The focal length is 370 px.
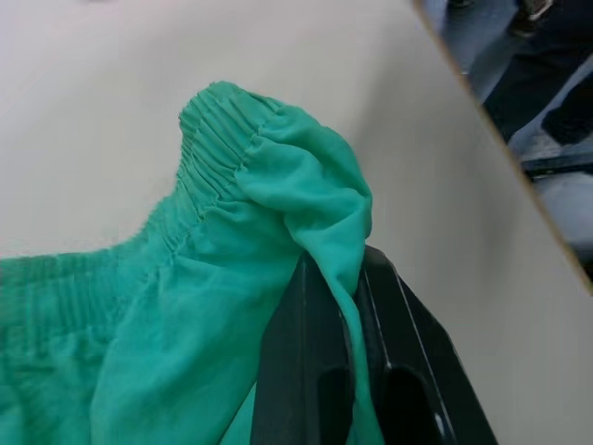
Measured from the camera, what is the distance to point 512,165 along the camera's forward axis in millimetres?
213

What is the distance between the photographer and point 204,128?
101mm

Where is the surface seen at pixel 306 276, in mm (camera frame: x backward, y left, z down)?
(-70, -2, 11)

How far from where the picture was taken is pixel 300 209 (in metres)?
0.084

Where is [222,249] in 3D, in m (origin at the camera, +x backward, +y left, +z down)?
(-0.100, 0.020, 0.008)

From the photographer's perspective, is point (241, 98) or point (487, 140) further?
point (487, 140)

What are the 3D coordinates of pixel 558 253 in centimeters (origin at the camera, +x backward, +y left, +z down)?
(-18.2, -13.2, 1.6)

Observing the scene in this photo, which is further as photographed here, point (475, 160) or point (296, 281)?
point (475, 160)

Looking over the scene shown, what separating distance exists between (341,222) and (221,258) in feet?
0.127

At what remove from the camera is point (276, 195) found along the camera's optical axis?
87 millimetres

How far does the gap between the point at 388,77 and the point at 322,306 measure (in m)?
0.229

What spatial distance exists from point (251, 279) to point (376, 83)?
7.82 inches

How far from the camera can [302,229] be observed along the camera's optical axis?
8.2 centimetres

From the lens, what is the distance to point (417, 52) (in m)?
0.269

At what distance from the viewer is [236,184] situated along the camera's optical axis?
9.7 centimetres

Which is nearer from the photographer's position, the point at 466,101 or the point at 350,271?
the point at 350,271

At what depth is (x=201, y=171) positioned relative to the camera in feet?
0.344

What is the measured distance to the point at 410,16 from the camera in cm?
29.3

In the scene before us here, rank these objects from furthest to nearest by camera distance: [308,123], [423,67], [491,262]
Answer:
[423,67] > [491,262] > [308,123]

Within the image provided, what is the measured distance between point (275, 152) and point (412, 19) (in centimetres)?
26.5

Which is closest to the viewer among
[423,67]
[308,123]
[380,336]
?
[380,336]
